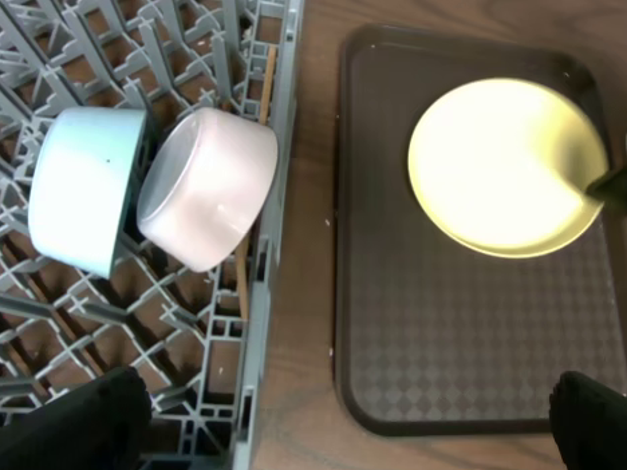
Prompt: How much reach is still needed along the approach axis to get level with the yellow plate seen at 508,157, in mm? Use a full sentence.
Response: Ignoring sideways offset, the yellow plate seen at 508,157 is ahead of the fingertips along the gripper's axis by 375mm.

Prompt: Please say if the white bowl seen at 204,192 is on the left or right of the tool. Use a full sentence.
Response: In the photo, the white bowl seen at 204,192 is found to the left of the gripper.

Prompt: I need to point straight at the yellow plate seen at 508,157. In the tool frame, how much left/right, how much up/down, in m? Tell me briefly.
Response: Shift 0.166m to the right and 0.051m down.

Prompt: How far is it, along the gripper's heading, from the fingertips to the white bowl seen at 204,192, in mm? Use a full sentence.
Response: Moving straight along its axis, the tool tip reaches the level of the white bowl seen at 204,192 after 178mm.

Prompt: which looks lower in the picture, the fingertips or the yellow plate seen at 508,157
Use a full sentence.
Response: In the picture, the fingertips appear lower than the yellow plate seen at 508,157.

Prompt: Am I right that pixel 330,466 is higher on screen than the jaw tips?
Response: No.

